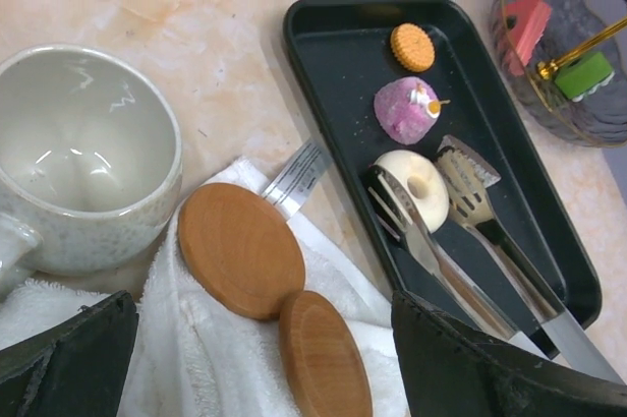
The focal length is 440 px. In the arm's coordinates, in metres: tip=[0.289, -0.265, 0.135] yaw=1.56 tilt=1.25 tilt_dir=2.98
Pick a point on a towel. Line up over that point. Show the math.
Towel: pixel (202, 386)
Spot straight below the gripper: (209, 326)
Gap right in the image ≈ -0.006 m
Gap up in the image ≈ -0.027 m
Image right, in the arm's axes = (cos(yaw), sin(yaw)) = (cos(1.56), sin(1.56)) = (0.011, 1.000)
Image up, in the arm's axes = (-sin(yaw), cos(yaw)) = (-1.000, 0.011)
Move = gap right × image right + gap up × image up = -0.006 × (0.011, 1.000) + (-0.027) × (-1.000, 0.011) = (0.027, -0.006) m
New position = tip + move = (0.289, -0.265) + (0.027, -0.006) = (0.316, -0.271) m
Length of the move = √(0.027² + (-0.006)²) = 0.028 m
Lined up before moving (within 0.02 m)? 0.028 ≥ 0.02, so no
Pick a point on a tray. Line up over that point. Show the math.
Tray: pixel (491, 112)
Spot straight below the gripper: (209, 326)
Gap right in the image ≈ 0.305 m
Gap up in the image ≈ 0.245 m
Image right, in the arm's axes = (cos(yaw), sin(yaw)) = (cos(1.56), sin(1.56)) = (0.011, 1.000)
Image up, in the arm's axes = (-sin(yaw), cos(yaw)) = (-1.000, 0.011)
Move = gap right × image right + gap up × image up = 0.305 × (0.011, 1.000) + 0.245 × (-1.000, 0.011) = (-0.242, 0.308) m
New position = tip + move = (0.289, -0.265) + (-0.242, 0.308) = (0.047, 0.043) m
Length of the move = √((-0.242)² + 0.308²) = 0.392 m
Lined up before moving (within 0.02 m)? 0.392 ≥ 0.02, so no
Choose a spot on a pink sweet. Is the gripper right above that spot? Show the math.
Pink sweet: pixel (403, 110)
Spot straight below the gripper: (209, 326)
Gap right in the image ≈ 0.169 m
Gap up in the image ≈ 0.193 m
Image right, in the arm's axes = (cos(yaw), sin(yaw)) = (cos(1.56), sin(1.56)) = (0.011, 1.000)
Image up, in the arm's axes = (-sin(yaw), cos(yaw)) = (-1.000, 0.011)
Move = gap right × image right + gap up × image up = 0.169 × (0.011, 1.000) + 0.193 × (-1.000, 0.011) = (-0.191, 0.171) m
New position = tip + move = (0.289, -0.265) + (-0.191, 0.171) = (0.098, -0.094) m
Length of the move = √((-0.191)² + 0.171²) = 0.256 m
Lined up (within 0.02 m)? 0.256 ≥ 0.02, so no
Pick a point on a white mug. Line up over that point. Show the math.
White mug: pixel (68, 152)
Spot straight below the gripper: (209, 326)
Gap right in the image ≈ -0.071 m
Gap up in the image ≈ 0.099 m
Image right, in the arm's axes = (cos(yaw), sin(yaw)) = (cos(1.56), sin(1.56)) = (0.011, 1.000)
Image up, in the arm's axes = (-sin(yaw), cos(yaw)) = (-1.000, 0.011)
Move = gap right × image right + gap up × image up = -0.071 × (0.011, 1.000) + 0.099 × (-1.000, 0.011) = (-0.100, -0.070) m
New position = tip + move = (0.289, -0.265) + (-0.100, -0.070) = (0.189, -0.335) m
Length of the move = √((-0.100)² + (-0.070)²) = 0.122 m
Lined up before moving (within 0.02 m)? 0.122 ≥ 0.02, so no
